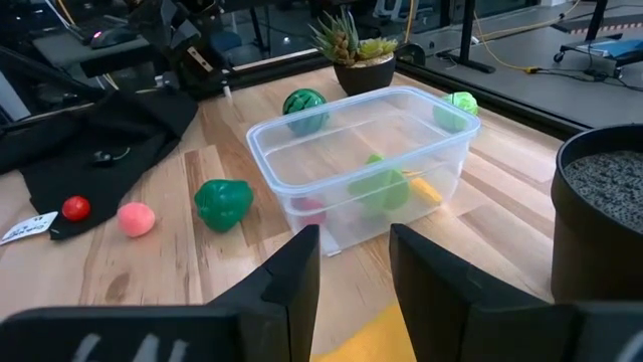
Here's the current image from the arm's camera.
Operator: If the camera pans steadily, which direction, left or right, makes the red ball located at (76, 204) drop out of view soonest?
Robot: Right
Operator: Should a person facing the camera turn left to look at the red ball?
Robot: No
